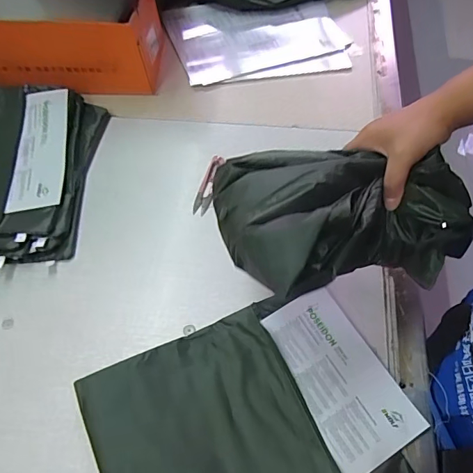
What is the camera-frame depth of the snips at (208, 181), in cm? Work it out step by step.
Edge pixels: (215, 156), (196, 214)
Physical size parallel to the image plane ≈ 9.0 cm
Size in pixels = √((215 − 196)² + (214 − 156)²) = 61 px
Focal length ≈ 410 px
Distance = focal length × physical size ÷ size in pixels = 410 × 9.0 ÷ 61 = 60.5 cm
